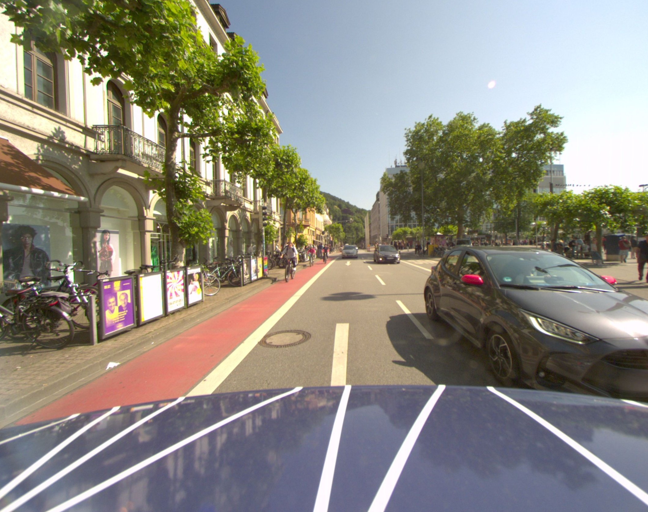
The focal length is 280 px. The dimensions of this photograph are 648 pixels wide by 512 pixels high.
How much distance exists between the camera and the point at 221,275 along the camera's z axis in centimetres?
1166

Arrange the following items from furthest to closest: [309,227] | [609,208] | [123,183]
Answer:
[309,227], [609,208], [123,183]

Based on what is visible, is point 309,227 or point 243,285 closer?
point 243,285

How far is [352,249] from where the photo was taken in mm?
32491

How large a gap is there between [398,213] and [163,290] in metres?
38.0

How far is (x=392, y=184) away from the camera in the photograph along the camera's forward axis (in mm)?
38218

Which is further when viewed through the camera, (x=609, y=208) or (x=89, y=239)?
(x=609, y=208)

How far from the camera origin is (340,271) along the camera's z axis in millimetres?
16694

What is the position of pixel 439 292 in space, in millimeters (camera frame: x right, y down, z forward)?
(2021, 636, 4656)

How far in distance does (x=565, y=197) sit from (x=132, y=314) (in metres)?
26.4

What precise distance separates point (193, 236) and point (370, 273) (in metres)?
9.89

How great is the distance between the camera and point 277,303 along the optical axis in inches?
332

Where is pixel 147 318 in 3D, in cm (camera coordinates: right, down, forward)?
(-333, 119, 571)

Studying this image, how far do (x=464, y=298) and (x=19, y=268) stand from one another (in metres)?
11.4

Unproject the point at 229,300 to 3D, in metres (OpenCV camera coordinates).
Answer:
(-2.77, 1.32, 8.69)

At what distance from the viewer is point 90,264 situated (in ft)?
32.0

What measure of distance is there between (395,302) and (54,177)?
35.0 ft

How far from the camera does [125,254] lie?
12.4 metres

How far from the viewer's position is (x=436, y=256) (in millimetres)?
28792

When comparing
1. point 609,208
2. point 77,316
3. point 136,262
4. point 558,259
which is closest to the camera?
point 77,316

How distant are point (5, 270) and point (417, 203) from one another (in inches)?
1448

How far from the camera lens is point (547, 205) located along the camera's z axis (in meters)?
20.1
